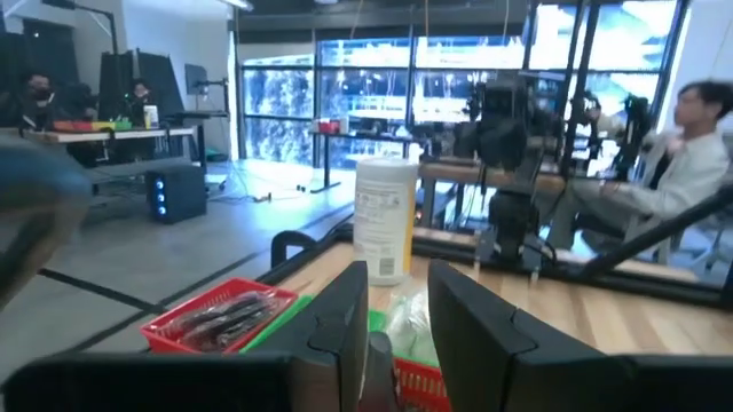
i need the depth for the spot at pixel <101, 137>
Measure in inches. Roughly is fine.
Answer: Maybe 121 in.
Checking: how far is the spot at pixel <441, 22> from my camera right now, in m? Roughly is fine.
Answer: I'd say 4.44 m.
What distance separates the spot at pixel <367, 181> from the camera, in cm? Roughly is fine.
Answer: Estimated at 62 cm.
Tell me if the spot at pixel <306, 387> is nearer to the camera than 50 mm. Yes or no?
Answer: yes
